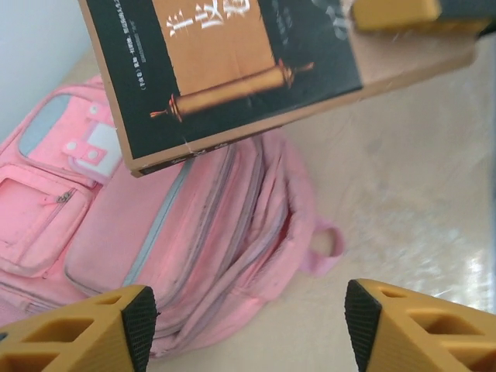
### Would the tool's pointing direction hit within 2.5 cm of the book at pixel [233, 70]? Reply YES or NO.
NO

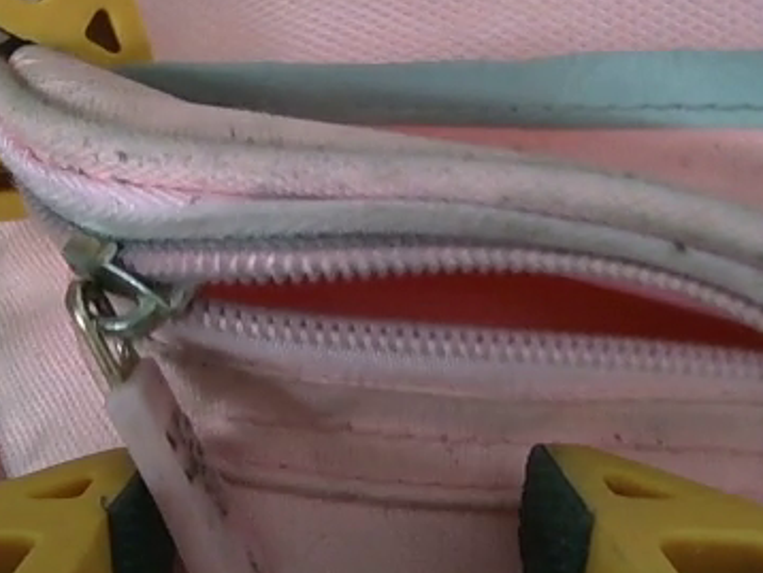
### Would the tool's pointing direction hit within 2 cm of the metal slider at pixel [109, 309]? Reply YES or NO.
NO

